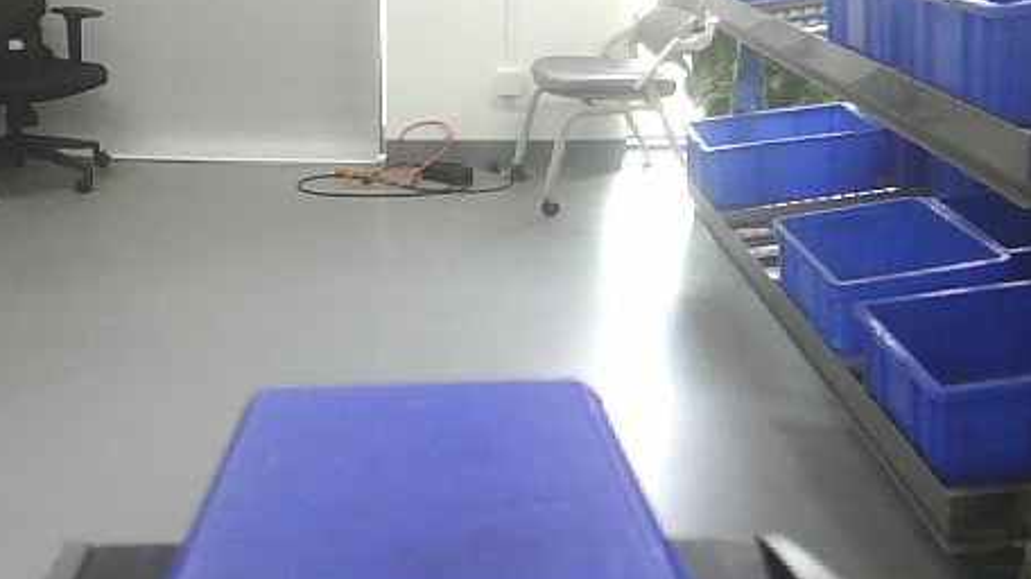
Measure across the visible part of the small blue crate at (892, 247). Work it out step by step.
True size ≈ 33.5 cm
Edges: (794, 299), (954, 215)
Size in the image = √((954 - 794)² + (299 - 215)²) = 181 px
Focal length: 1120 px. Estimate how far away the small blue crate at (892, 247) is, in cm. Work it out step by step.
Distance = focal length × true size / size in the image = 1120 × 33.5 / 181 = 207.3 cm
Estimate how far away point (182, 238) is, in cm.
331.7
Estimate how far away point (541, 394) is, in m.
0.107
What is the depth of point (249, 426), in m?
0.104
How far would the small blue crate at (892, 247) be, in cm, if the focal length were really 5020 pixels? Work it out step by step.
Distance = focal length × true size / size in the image = 5020 × 33.5 / 181 = 929.1 cm
